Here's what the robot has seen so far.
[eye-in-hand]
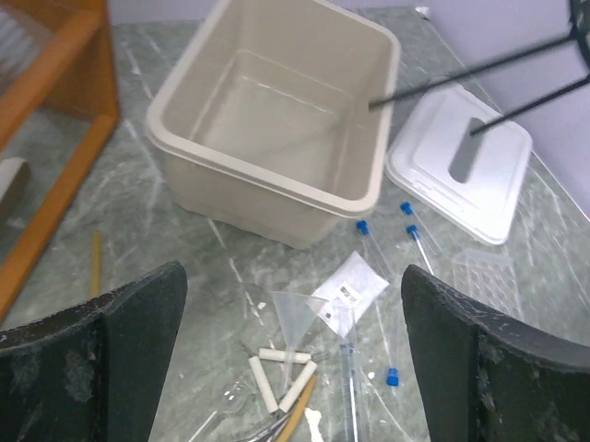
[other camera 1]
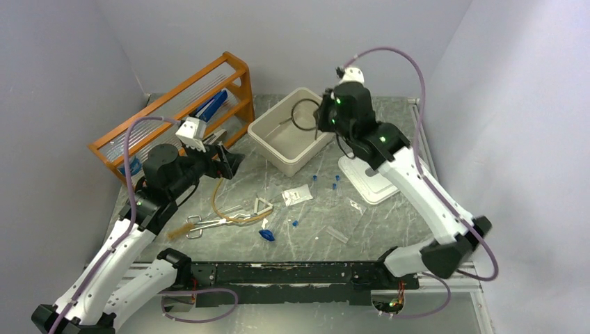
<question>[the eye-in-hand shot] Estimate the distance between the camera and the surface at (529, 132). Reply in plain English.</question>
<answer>Roughly 0.765 meters from the viewpoint.</answer>
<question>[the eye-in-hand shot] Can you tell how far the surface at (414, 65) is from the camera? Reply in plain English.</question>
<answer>I'd say 0.733 meters.</answer>
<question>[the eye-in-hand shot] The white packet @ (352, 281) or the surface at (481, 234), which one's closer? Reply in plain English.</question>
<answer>It looks like the white packet @ (352, 281) is nearer.</answer>
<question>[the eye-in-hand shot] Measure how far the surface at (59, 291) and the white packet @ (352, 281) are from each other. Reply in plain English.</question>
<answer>Somewhere around 0.309 meters.</answer>
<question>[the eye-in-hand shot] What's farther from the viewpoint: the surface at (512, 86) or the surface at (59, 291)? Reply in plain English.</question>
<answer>The surface at (512, 86) is farther.</answer>
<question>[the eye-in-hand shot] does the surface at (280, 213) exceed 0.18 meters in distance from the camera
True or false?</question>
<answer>true</answer>
